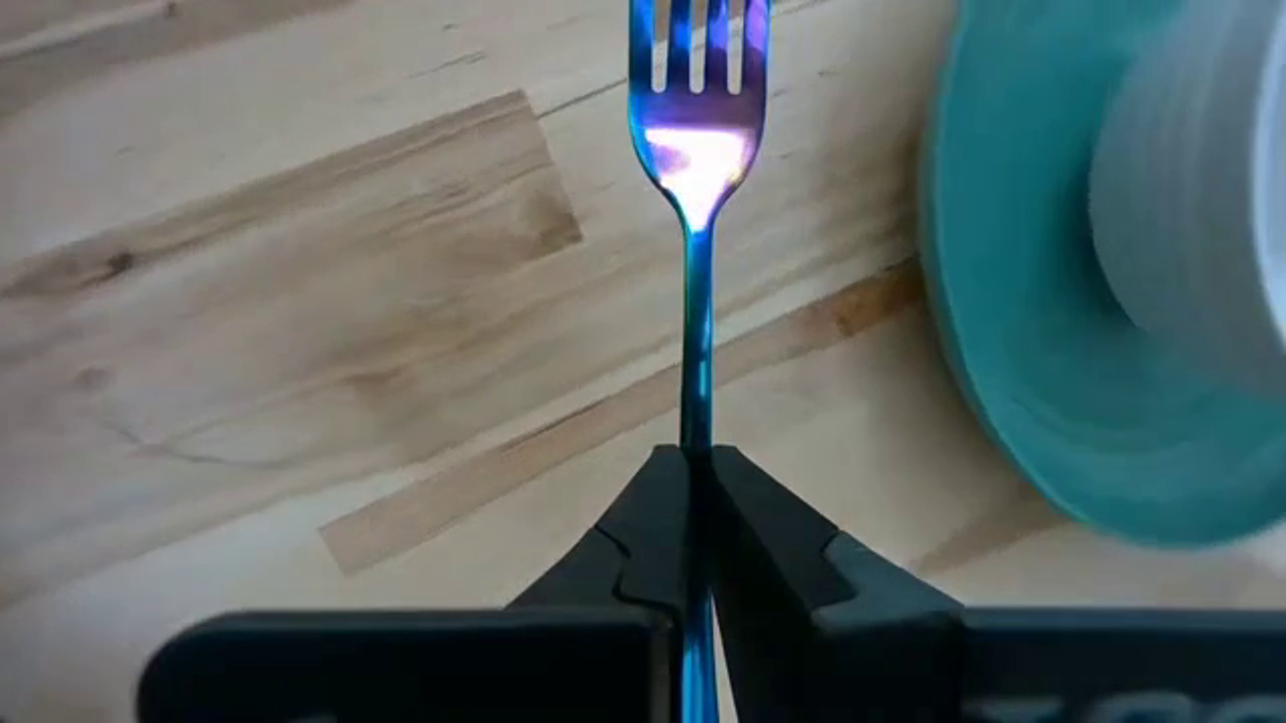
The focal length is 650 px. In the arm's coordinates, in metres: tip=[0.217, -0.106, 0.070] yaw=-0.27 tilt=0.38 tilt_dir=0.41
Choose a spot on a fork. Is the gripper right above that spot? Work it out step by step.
Fork: at (700, 139)
Spot straight below the gripper: (582, 390)
Error right in the image ≈ 0.001 m
Error up in the image ≈ 0.057 m
Image right, in the arm's axes = (cos(yaw), sin(yaw)) = (cos(-0.27), sin(-0.27)) = (0.964, -0.267)
Image up, in the arm's axes = (-sin(yaw), cos(yaw)) = (0.267, 0.964)
Move = error right × image right + error up × image up = 0.001 × (0.964, -0.267) + 0.057 × (0.267, 0.964) = (0.016, 0.055) m
Goal = tip + move = (0.217, -0.106) + (0.016, 0.055) = (0.233, -0.051) m
Distance to move = √(0.016² + 0.055²) = 0.057 m
Lined up (within 0.02 m)? 0.057 ≥ 0.02, so no
